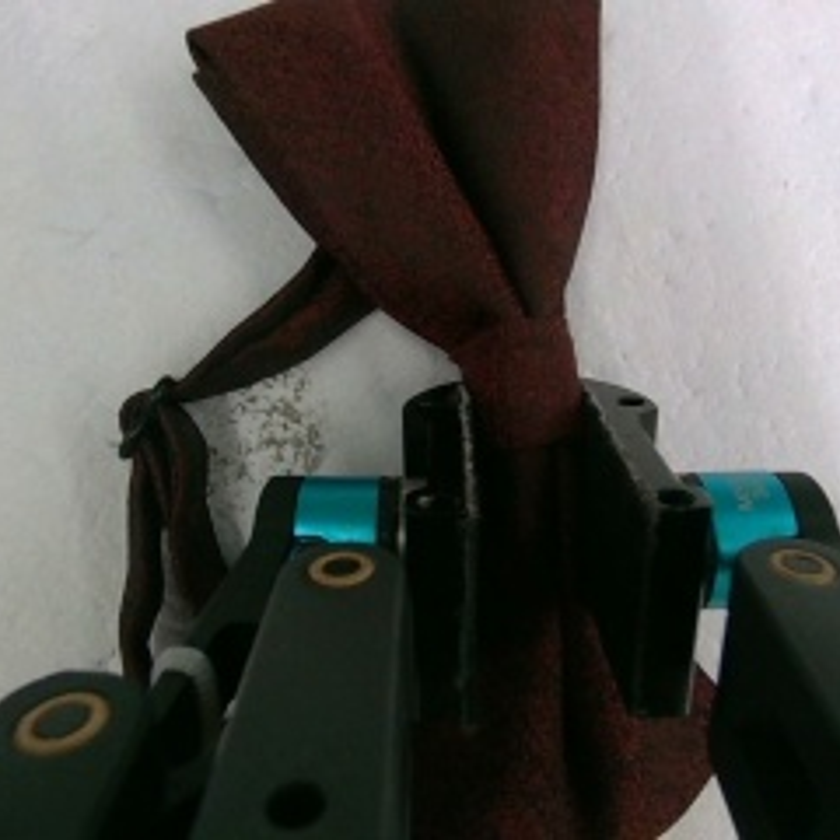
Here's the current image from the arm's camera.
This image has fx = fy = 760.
**Question:** width of the knot near (x=519, y=365)?
Options: 25 mm | 13 mm
**Answer:** 13 mm

